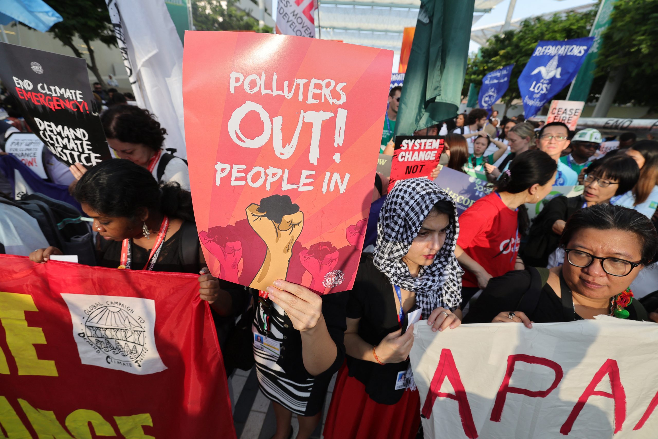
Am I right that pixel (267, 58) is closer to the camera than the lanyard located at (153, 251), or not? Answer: Yes
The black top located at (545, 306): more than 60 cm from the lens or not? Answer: Yes
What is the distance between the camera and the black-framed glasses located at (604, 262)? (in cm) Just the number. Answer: 89.0
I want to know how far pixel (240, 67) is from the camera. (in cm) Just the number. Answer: 63.5
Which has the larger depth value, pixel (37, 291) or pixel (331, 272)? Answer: pixel (37, 291)
